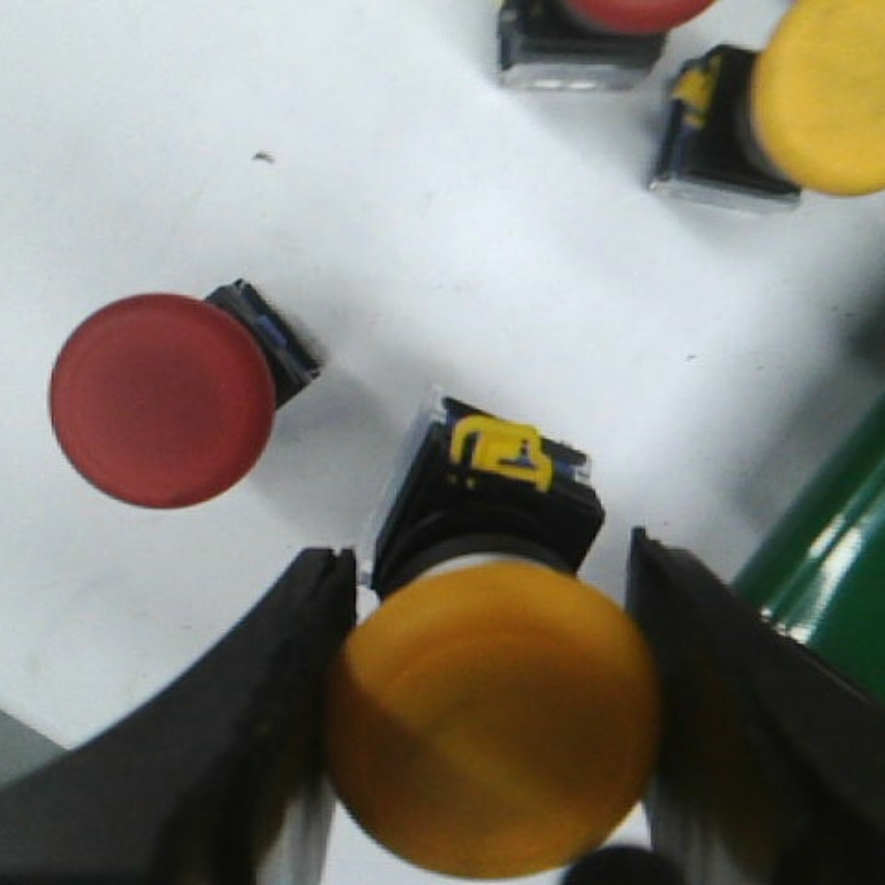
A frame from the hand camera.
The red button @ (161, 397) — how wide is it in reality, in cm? 3.8
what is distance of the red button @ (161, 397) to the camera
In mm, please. 159
